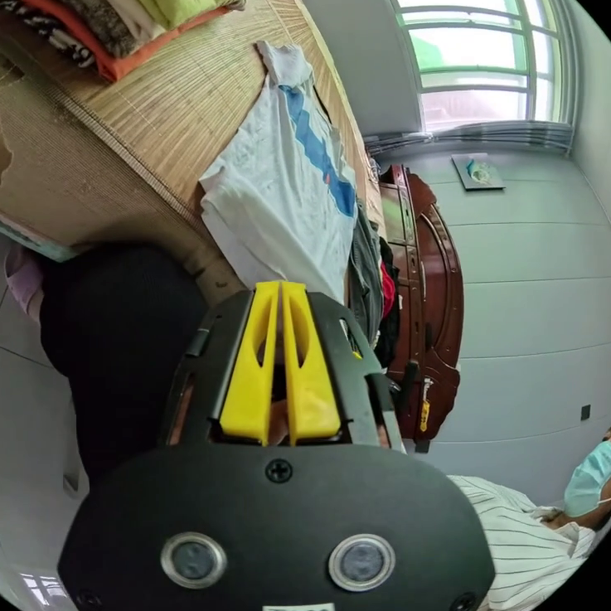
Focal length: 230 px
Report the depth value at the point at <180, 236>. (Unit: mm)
224 millimeters from the camera.

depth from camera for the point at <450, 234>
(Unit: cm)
Close to 188.2 centimeters.

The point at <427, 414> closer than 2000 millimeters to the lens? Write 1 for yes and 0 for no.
1

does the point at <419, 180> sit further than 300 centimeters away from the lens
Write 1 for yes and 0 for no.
0

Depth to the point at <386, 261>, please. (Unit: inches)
Around 52.5 inches.

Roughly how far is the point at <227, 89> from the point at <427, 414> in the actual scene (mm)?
The distance is about 1802 millimeters.

